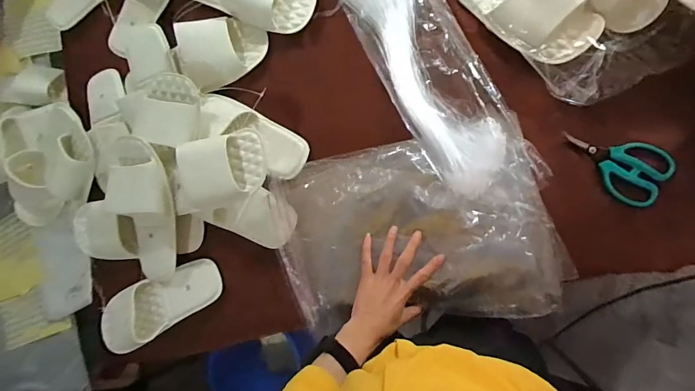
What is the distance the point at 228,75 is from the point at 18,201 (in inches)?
19.62

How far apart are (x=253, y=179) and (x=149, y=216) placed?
18.9 centimetres

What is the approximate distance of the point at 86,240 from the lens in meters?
0.67

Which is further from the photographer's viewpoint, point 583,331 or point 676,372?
point 583,331

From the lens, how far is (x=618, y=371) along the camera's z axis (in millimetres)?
1241

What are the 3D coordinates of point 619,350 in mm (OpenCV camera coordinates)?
(884, 504, 1249)

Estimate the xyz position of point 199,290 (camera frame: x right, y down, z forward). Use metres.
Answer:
(-0.240, 0.155, 0.622)

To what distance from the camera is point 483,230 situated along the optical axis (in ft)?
1.78

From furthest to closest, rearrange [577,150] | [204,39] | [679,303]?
1. [679,303]
2. [204,39]
3. [577,150]

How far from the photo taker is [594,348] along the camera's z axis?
129.8 cm

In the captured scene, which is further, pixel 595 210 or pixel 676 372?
pixel 676 372

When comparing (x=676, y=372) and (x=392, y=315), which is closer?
(x=392, y=315)

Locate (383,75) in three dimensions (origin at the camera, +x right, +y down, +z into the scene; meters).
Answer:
(0.057, -0.189, 0.606)

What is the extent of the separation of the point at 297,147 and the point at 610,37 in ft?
1.58

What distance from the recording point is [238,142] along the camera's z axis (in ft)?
1.86

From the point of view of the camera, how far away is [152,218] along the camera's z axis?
60.5 cm

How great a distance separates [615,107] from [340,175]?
41.0 cm

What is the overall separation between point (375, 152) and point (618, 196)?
0.35m

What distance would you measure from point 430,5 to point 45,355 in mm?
983

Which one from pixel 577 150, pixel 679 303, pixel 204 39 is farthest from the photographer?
pixel 679 303

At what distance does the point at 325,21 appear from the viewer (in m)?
0.65

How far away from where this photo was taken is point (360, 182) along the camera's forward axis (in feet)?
1.94

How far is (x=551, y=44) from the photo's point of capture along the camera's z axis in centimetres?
56.6
